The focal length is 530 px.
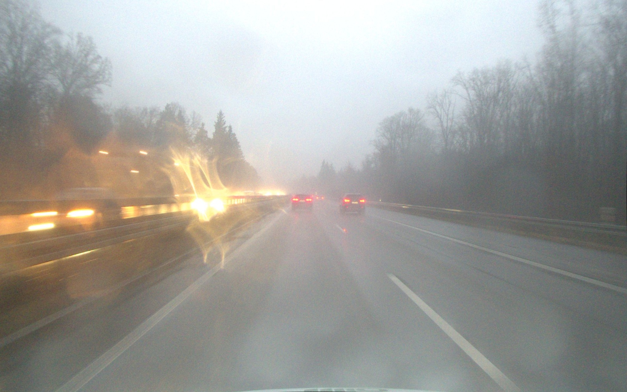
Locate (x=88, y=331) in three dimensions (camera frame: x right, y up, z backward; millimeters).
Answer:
(-2638, -1505, -6031)

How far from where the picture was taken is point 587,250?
695 inches

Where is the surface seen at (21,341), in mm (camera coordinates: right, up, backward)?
(-2906, -1383, -5147)

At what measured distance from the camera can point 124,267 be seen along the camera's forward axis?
8.89 metres

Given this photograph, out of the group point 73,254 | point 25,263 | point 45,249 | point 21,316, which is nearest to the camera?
point 21,316

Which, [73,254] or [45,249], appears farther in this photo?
[73,254]

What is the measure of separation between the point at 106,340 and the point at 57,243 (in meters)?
2.62

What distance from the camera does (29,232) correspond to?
7652 mm

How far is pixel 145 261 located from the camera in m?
9.83

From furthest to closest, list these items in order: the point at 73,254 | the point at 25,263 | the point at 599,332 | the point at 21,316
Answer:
the point at 73,254 > the point at 25,263 > the point at 599,332 > the point at 21,316

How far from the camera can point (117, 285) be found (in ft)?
26.3

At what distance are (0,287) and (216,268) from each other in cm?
426

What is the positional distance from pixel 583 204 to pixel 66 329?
54.8 feet

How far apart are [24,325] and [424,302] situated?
517 centimetres

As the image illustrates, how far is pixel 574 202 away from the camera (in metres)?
17.8

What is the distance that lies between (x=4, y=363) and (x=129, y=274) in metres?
4.12

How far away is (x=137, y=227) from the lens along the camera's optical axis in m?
11.3

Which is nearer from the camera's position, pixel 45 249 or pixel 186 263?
pixel 45 249

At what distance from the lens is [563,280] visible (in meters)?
9.99

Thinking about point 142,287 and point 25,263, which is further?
point 142,287

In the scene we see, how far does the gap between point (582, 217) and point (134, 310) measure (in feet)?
51.4

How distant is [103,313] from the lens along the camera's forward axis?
6953 millimetres

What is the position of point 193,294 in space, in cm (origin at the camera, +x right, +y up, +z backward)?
(-193, -149, -812)
